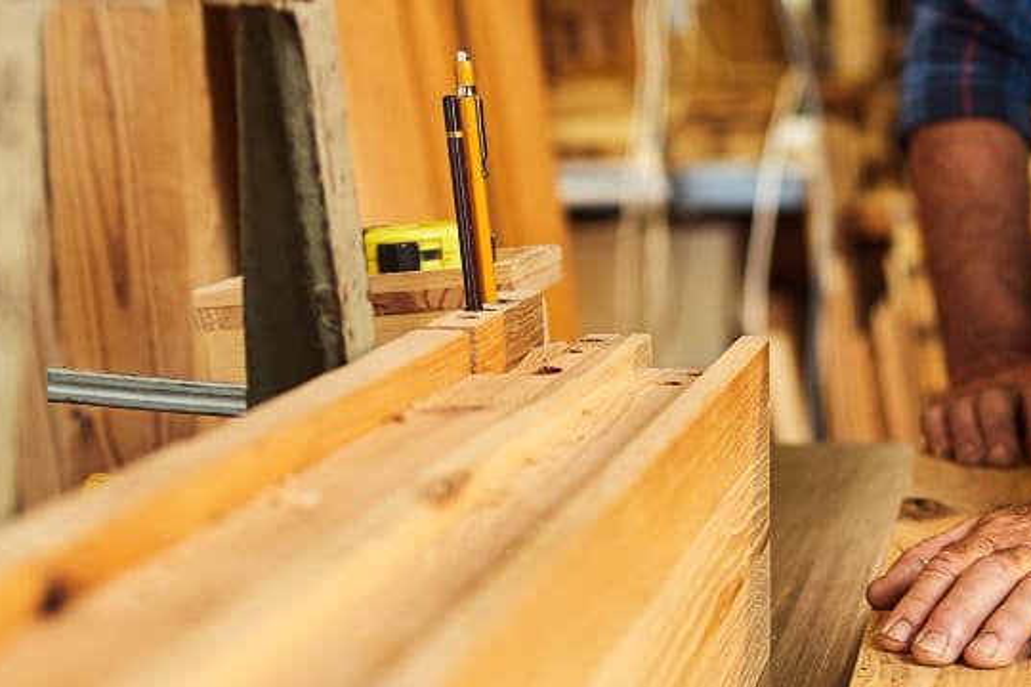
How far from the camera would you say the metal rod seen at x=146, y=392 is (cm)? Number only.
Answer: 131.7
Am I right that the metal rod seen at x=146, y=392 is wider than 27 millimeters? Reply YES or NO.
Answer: NO
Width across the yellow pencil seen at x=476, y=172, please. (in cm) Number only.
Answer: 0.9
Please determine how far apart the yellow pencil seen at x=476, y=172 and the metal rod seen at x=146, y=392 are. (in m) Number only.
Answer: 0.208
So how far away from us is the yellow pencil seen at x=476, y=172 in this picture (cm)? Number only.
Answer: 135.9
